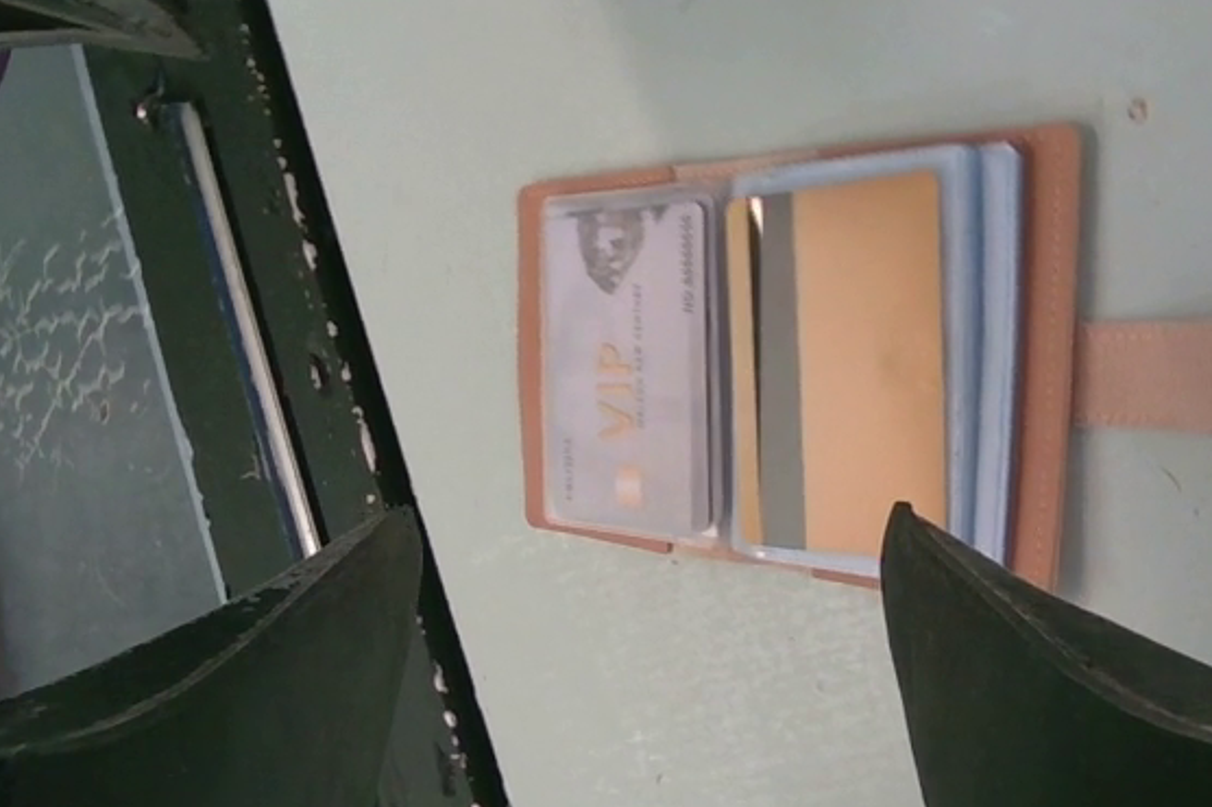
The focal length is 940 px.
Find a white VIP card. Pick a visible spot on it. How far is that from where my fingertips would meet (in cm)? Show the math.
Where the fingertips would meet: at (647, 532), depth: about 14.9 cm
White VIP card: at (626, 267), depth: about 25.7 cm
Ahead = object depth - fingertip depth = 25.7 - 14.9 = 10.8 cm
Right of the fingertips: about -0.7 cm
Down from the fingertips: about -6.0 cm
Straight-line distance = sqrt(ahead^2 + right^2 + down^2) = sqrt(10.8^2 + (-0.7)^2 + (-6.0)^2) = 12.4 cm
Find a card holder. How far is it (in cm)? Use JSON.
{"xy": [831, 382], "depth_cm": 22.0}
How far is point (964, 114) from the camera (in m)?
0.207
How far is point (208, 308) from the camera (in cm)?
39.0
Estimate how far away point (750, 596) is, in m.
0.252
